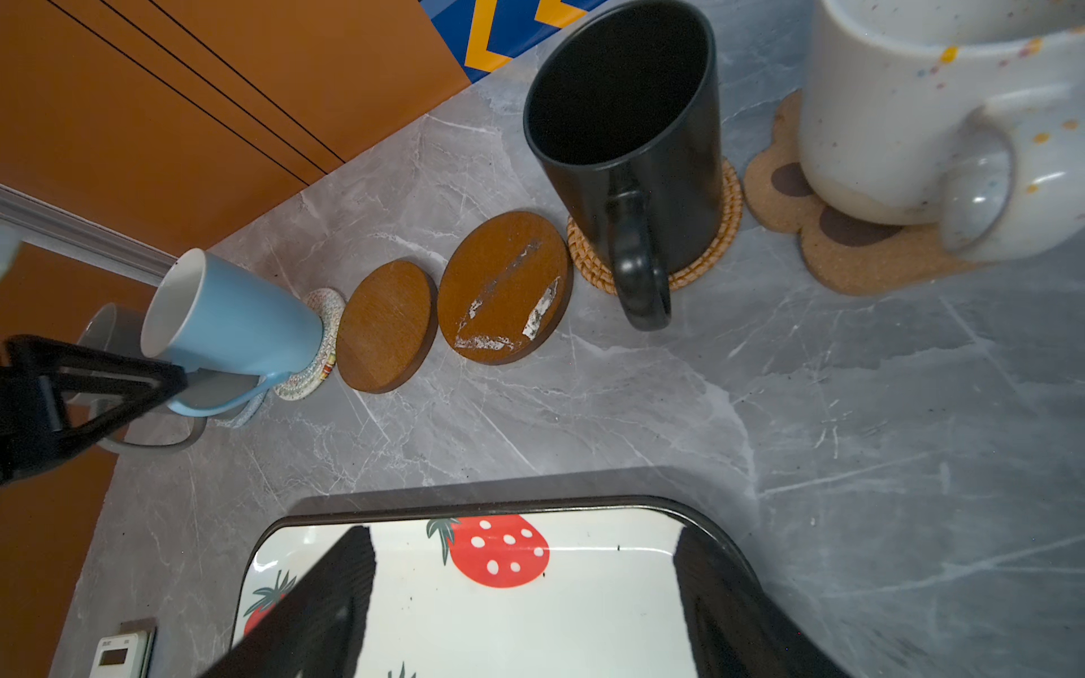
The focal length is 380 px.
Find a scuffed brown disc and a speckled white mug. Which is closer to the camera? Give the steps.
Scuffed brown disc: at (506, 283), depth ≈ 26.9 cm
Speckled white mug: at (944, 121), depth ≈ 11.6 cm
Depths: 11.6 < 26.9
Closer to the camera: speckled white mug
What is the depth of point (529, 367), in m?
0.253
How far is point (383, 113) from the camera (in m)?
0.445
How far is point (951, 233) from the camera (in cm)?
12.8
